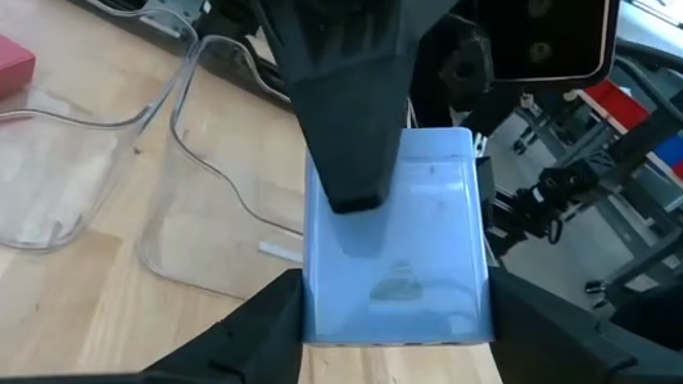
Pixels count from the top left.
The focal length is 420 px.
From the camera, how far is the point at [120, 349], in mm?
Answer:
About 229mm.
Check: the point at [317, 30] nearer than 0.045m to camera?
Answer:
No
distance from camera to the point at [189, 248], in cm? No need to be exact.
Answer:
Close to 30cm.
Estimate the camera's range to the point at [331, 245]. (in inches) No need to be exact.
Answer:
Around 4in.
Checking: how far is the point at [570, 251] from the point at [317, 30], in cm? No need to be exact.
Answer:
Around 387cm.
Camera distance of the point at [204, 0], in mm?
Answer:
I'd say 526mm.
